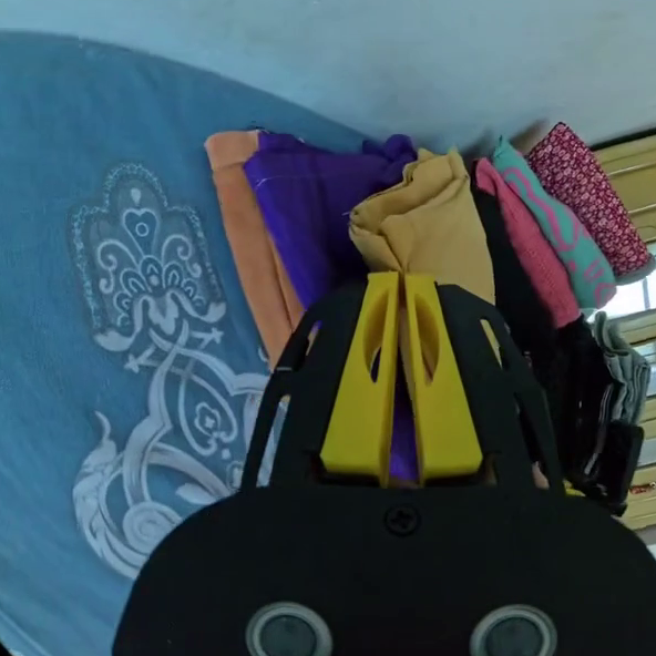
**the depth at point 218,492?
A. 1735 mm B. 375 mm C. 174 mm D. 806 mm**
B

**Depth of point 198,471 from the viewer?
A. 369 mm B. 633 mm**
A

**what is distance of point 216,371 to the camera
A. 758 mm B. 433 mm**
B

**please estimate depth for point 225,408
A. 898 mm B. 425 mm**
B

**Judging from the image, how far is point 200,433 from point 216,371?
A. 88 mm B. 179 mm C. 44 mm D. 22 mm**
A

